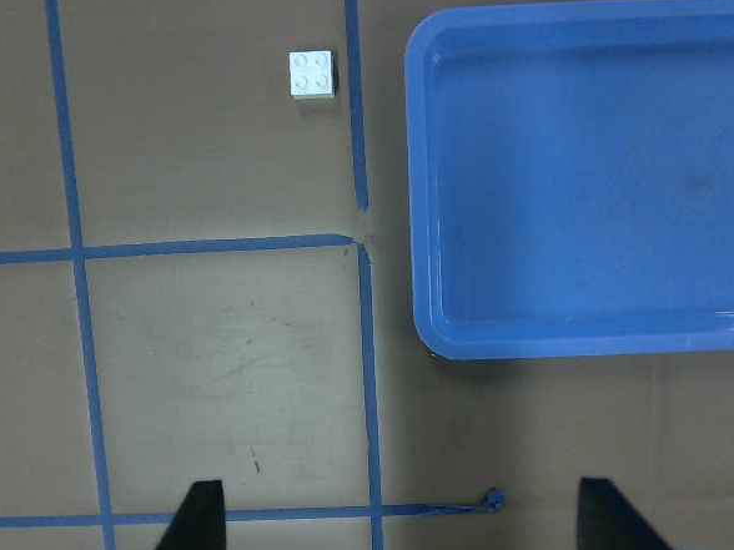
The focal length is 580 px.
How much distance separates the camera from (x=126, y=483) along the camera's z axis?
0.51 metres

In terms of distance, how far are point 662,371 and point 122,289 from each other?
1.514ft

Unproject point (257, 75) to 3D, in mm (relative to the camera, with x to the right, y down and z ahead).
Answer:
(-89, -162, 470)

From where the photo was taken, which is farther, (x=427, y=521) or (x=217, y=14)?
(x=427, y=521)

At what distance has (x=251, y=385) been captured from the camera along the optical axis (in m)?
0.50

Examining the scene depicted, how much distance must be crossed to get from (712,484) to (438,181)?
35.2 centimetres

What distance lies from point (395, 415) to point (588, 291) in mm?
193

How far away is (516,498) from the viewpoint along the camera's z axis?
1.657 ft

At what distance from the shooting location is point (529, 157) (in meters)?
0.47

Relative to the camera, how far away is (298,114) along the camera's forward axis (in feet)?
1.55

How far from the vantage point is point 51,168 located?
481mm

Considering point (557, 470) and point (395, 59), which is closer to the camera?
point (395, 59)

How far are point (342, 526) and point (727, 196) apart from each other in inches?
16.77

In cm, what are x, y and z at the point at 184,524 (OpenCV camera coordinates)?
(-3.8, 5.2, 12.0)

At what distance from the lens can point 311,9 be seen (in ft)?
1.52

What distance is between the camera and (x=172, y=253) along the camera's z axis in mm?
487

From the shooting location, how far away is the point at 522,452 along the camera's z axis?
0.50 m

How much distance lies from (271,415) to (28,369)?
217 millimetres

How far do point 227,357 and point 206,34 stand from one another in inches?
10.53

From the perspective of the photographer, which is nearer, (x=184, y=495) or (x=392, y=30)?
(x=392, y=30)

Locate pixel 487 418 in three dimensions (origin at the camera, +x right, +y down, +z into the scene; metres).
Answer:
(0.103, 0.123, 0.497)
